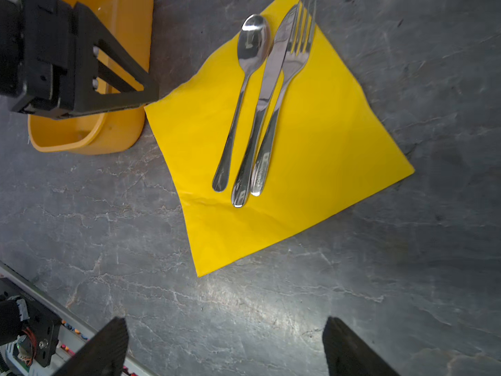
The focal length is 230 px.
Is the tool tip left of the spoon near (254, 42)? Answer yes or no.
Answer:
yes
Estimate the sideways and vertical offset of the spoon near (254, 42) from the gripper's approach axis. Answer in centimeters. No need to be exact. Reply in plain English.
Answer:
The in-plane displacement from the gripper axis to the spoon near (254, 42) amounts to 3 centimeters to the right and 11 centimeters up.
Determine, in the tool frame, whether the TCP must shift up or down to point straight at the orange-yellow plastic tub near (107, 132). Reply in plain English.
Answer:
To aim directly at the orange-yellow plastic tub near (107, 132), the end effector must shift, in its own frame, up.
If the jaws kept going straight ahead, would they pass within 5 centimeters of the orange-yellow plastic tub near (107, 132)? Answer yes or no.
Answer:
no
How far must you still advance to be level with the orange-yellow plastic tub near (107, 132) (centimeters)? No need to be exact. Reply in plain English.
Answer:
Depth-wise, along the approach, the orange-yellow plastic tub near (107, 132) lies in front of the fingers by 20 centimeters.
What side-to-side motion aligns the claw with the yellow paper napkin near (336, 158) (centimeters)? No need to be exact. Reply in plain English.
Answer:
The left/right displacement of the yellow paper napkin near (336, 158) relative to the tool tip is 10 centimeters to the right.
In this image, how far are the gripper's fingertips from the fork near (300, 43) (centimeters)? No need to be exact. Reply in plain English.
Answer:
From the end effector fingertips to the fork near (300, 43) it is 23 centimeters.
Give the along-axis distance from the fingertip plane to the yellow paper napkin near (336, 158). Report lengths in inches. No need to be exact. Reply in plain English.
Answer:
Along the tool axis, the yellow paper napkin near (336, 158) sits beyond the tool tip by 5 inches.
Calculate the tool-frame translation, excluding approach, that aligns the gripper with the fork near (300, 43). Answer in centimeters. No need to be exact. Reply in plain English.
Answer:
The sideways and vertical offset from the gripper's axis to the fork near (300, 43) is 7 centimeters to the right and 11 centimeters up.
